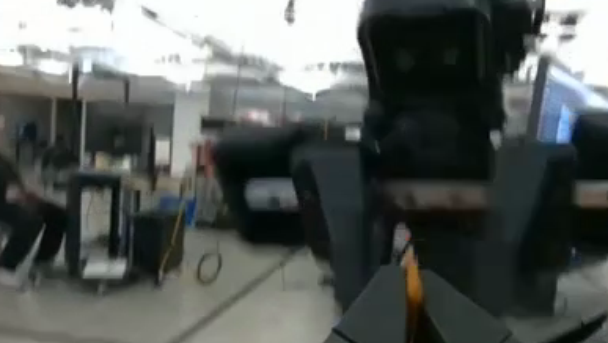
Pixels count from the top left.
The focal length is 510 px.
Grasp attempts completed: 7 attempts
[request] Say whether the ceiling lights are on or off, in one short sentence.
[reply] The ceiling lights are on.
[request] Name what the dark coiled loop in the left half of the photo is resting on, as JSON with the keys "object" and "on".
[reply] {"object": "dark coiled loop", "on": "floor"}
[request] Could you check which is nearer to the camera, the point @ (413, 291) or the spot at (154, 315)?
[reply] The point @ (413, 291).
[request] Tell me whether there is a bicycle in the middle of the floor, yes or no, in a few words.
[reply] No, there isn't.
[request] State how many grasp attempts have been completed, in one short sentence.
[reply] 7 grasp attempts have been completed.
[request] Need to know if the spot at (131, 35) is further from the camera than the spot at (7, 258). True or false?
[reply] True.
